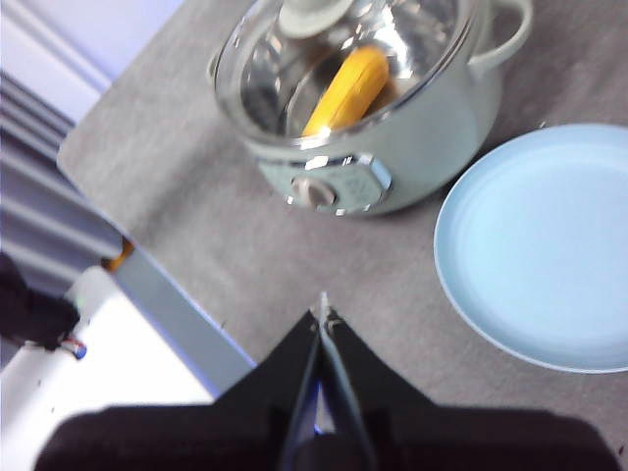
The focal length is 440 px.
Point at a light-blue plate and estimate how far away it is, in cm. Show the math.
Location: (549, 244)
Opposite edges: (530, 132), (530, 362)
Size in pixels = 362 − 132 = 230 px
True size ≈ 19.2 cm
Depth = focal length × true size ÷ size in pixels = 440 × 19.2 ÷ 230 = 36.7 cm
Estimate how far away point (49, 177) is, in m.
1.436
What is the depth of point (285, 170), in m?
0.359
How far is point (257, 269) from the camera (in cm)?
48.1
